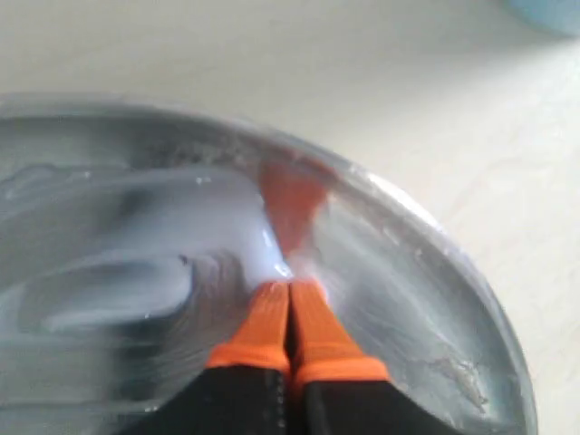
Depth of the spot at pixel (x=197, y=358) from the viewer, in centimetres? Number only.
12.0

what depth is the spot at pixel (x=178, y=236) at
(in centimetres) Number only.
11.4

Quick check: how far is the spot at pixel (x=197, y=358) from the spot at pixel (x=24, y=112), in centimetres? Number only.
7.4

How far is the spot at pixel (x=490, y=140) to the spot at pixel (x=95, y=363), in centimetres? Number only.
12.7

what depth is the spot at pixel (x=573, y=192) at
(in centimetres) Number only.
14.7

